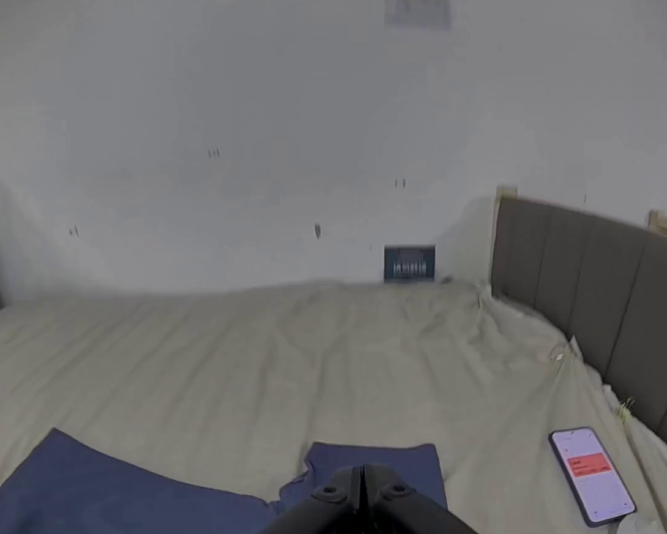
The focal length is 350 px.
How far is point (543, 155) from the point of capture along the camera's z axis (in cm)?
106.6

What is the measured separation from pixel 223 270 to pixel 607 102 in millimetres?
1599

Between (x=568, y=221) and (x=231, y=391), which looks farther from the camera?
(x=568, y=221)

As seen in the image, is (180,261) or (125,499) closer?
(125,499)

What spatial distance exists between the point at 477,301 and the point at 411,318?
21.0cm

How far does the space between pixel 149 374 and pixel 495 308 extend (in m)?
0.808

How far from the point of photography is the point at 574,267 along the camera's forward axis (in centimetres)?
60.2

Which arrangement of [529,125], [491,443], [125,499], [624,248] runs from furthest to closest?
[529,125] > [624,248] > [491,443] > [125,499]

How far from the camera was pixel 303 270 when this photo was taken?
3.878 ft

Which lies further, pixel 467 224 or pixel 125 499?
pixel 467 224

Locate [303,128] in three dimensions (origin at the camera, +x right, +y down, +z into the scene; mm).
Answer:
(-100, -444, 1072)

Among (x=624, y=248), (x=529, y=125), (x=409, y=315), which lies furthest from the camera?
(x=529, y=125)

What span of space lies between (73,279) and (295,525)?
5.084ft

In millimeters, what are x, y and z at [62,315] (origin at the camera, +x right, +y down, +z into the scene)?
(-940, 125, 969)

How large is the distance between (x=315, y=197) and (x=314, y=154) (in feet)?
0.457

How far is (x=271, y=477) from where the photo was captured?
1.253 feet

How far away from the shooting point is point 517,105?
1028mm

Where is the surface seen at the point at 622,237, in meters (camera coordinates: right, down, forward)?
(0.490, -0.069, 0.459)

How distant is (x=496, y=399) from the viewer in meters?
0.488

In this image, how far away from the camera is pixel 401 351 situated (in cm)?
66.9

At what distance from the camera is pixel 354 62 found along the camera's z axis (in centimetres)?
101.5

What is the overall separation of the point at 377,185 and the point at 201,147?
59.7 cm

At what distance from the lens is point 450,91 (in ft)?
3.380
